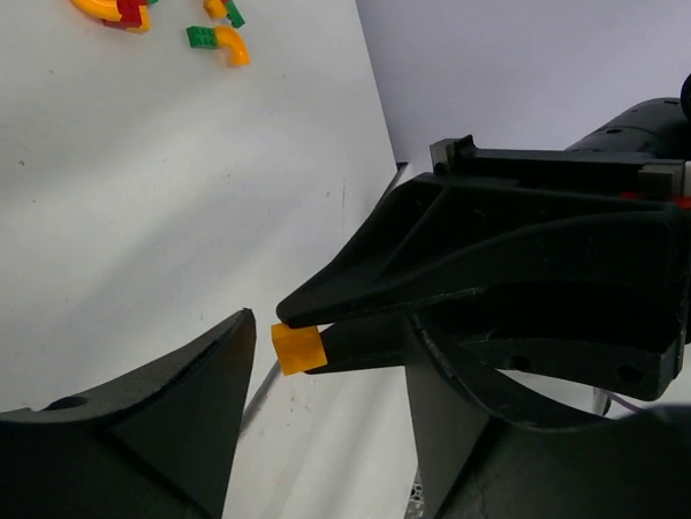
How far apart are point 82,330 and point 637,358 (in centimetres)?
30.7

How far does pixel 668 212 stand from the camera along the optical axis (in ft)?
0.377

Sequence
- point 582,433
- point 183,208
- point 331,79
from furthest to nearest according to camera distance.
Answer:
point 331,79 → point 183,208 → point 582,433

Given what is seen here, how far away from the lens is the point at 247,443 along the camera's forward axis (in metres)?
0.431

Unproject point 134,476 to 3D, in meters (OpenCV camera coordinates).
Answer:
(-0.032, 0.033, 0.068)

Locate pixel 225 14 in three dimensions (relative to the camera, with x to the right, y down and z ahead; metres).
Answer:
(-0.110, -0.223, 0.412)

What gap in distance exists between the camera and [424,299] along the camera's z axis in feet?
0.480

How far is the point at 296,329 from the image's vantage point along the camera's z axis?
0.512 ft

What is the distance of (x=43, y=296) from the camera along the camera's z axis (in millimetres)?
273

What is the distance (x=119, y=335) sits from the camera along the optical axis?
1.044 ft

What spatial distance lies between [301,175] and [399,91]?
0.359 metres

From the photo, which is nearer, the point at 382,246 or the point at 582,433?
the point at 582,433

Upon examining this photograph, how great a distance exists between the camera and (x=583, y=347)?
14.2 centimetres

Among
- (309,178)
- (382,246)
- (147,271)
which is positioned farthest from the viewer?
(309,178)

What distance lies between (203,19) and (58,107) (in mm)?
178

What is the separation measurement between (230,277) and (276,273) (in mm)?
76

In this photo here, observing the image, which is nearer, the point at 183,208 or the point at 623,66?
the point at 183,208

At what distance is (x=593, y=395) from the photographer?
1.126m

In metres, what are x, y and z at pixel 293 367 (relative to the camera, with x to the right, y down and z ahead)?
(-0.018, 0.037, 0.156)

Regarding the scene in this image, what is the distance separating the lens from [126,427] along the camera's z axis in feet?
0.213

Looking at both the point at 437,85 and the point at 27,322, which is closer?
the point at 27,322

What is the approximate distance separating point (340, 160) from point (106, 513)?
1.985 ft

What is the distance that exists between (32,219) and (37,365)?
0.088 metres
